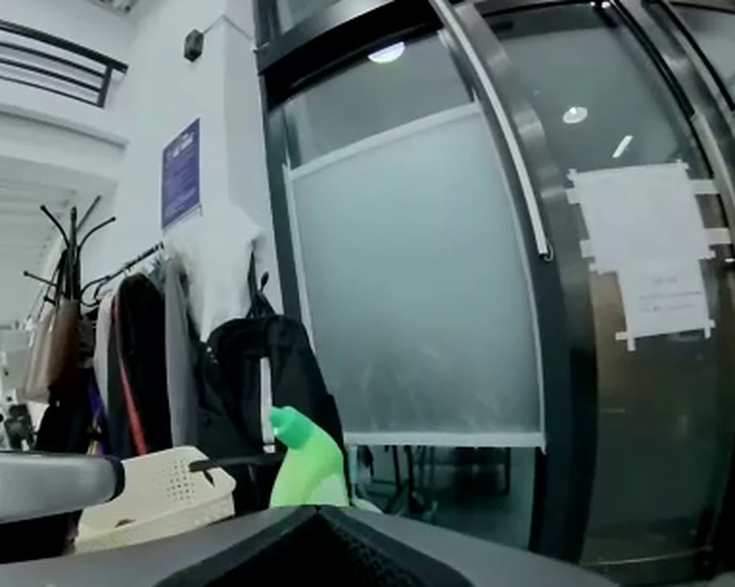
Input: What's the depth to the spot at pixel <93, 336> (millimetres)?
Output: It's 719 millimetres away.
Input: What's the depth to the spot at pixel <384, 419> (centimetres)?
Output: 107.9 centimetres, roughly.
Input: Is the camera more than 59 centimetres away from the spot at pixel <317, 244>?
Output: yep
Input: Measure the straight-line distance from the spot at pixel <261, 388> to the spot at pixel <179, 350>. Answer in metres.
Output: Close to 0.251 metres.
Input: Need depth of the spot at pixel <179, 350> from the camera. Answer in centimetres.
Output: About 63.8 centimetres from the camera.
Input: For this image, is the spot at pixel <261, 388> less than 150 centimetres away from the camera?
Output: yep
